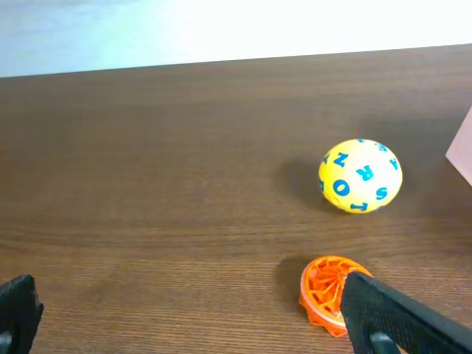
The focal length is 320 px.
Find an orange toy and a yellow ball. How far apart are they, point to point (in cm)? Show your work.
Orange toy: pixel (329, 291), depth: about 21.5 cm
Yellow ball: pixel (360, 175), depth: about 25.5 cm
Offset in the image plane: about 8.9 cm
Depth offset = 25.5 - 21.5 = 4.0 cm
Total distance = sqrt(offset in the image plane^2 + depth offset^2) = sqrt(8.9^2 + 4.0^2) = 9.8 cm
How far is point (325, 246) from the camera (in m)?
0.27
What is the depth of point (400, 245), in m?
0.26
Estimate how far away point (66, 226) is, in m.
0.32
